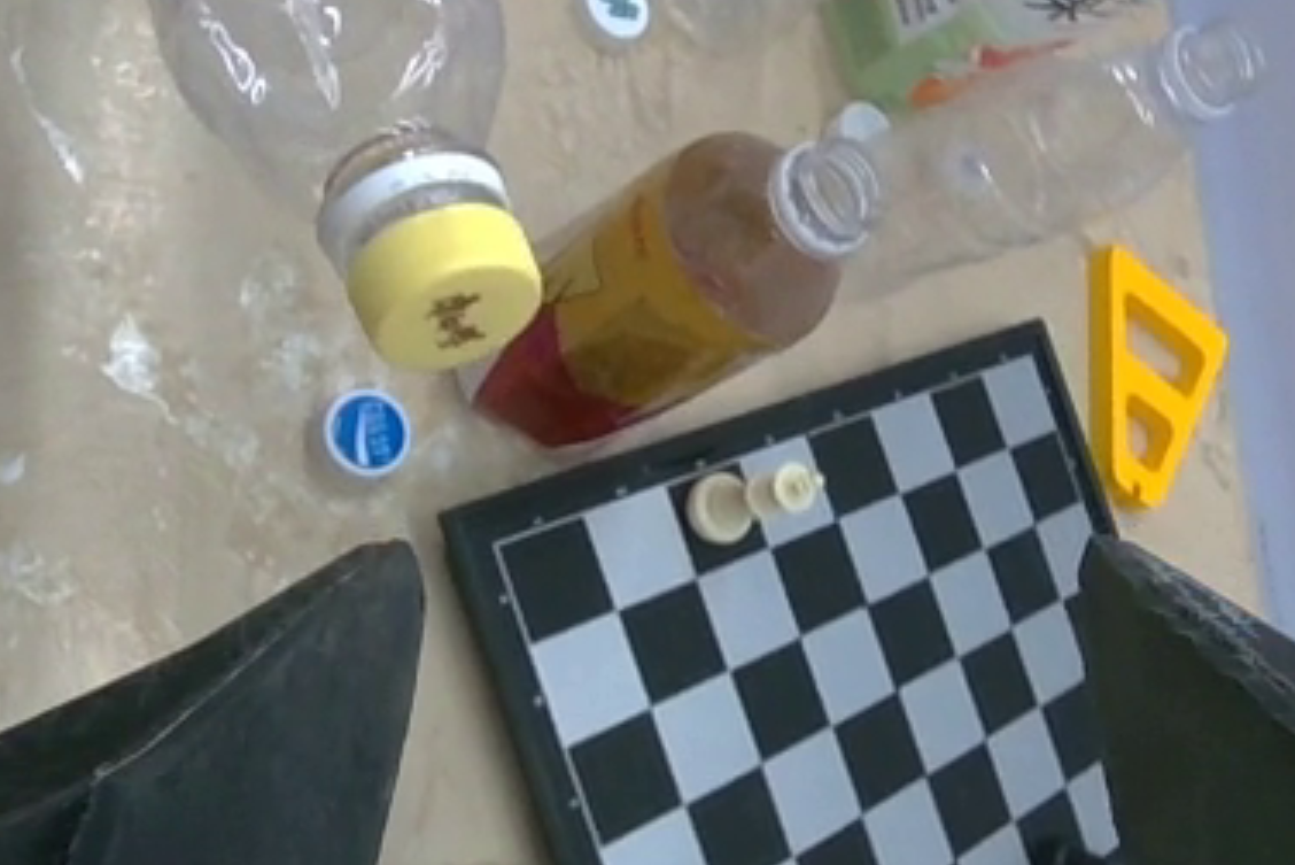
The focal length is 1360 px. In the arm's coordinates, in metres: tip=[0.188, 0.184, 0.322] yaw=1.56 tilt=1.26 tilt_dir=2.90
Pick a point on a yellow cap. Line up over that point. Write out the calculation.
Yellow cap: pixel (446, 284)
Where the gripper would land: (134, 735)
Gap right in the picture ≈ -0.013 m, after correcting for the viewing angle (in raw pixels, the point is right of the landing spot)
Gap up in the picture ≈ 0.054 m
Picture right, in the arm's axes = (cos(yaw), sin(yaw)) = (cos(1.56), sin(1.56)) = (0.011, 1.000)
Picture up, in the arm's axes = (-sin(yaw), cos(yaw)) = (-1.000, 0.011)
Move = gap right · picture right + gap up · picture up = -0.013 · (0.011, 1.000) + 0.054 · (-1.000, 0.011) = (-0.054, -0.012) m
Goal = tip + move = (0.188, 0.184) + (-0.054, -0.012) = (0.134, 0.172) m
Length of the move = √((-0.054)² + (-0.012)²) = 0.055 m
Lined up before moving (within 0.02 m)? 0.055 ≥ 0.02, so no
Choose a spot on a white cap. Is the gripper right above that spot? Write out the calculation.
White cap: pixel (614, 8)
Where the gripper would land: (134, 735)
Gap right in the picture ≈ 0.138 m
Gap up in the picture ≈ 0.291 m
Picture right, in the arm's axes = (cos(yaw), sin(yaw)) = (cos(1.56), sin(1.56)) = (0.011, 1.000)
Picture up, in the arm's axes = (-sin(yaw), cos(yaw)) = (-1.000, 0.011)
Move = gap right · picture right + gap up · picture up = 0.138 · (0.011, 1.000) + 0.291 · (-1.000, 0.011) = (-0.289, 0.141) m
Goal = tip + move = (0.188, 0.184) + (-0.289, 0.141) = (-0.101, 0.325) m
Length of the move = √((-0.289)² + 0.141²) = 0.322 m
Lined up (within 0.02 m)? 0.322 ≥ 0.02, so no
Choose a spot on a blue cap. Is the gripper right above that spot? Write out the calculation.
Blue cap: pixel (363, 425)
Where the gripper would land: (134, 735)
Gap right in the picture ≈ 0.053 m
Gap up in the picture ≈ 0.101 m
Picture right, in the arm's axes = (cos(yaw), sin(yaw)) = (cos(1.56), sin(1.56)) = (0.011, 1.000)
Picture up, in the arm's axes = (-sin(yaw), cos(yaw)) = (-1.000, 0.011)
Move = gap right · picture right + gap up · picture up = 0.053 · (0.011, 1.000) + 0.101 · (-1.000, 0.011) = (-0.100, 0.054) m
Goal = tip + move = (0.188, 0.184) + (-0.100, 0.054) = (0.088, 0.238) m
Length of the move = √((-0.100)² + 0.054²) = 0.114 m
Lined up (within 0.02 m)? 0.114 ≥ 0.02, so no
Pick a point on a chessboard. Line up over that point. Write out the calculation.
Chessboard: pixel (814, 735)
Where the gripper would land: (134, 735)
Gap right in the picture ≈ 0.233 m
Gap up in the picture ≈ 0.011 m
Picture right, in the arm's axes = (cos(yaw), sin(yaw)) = (cos(1.56), sin(1.56)) = (0.011, 1.000)
Picture up, in the arm's axes = (-sin(yaw), cos(yaw)) = (-1.000, 0.011)
Move = gap right · picture right + gap up · picture up = 0.233 · (0.011, 1.000) + 0.011 · (-1.000, 0.011) = (-0.008, 0.233) m
Goal = tip + move = (0.188, 0.184) + (-0.008, 0.233) = (0.180, 0.417) m
Length of the move = √((-0.008)² + 0.233²) = 0.233 m
Lined up before moving (within 0.02 m)? 0.233 ≥ 0.02, so no
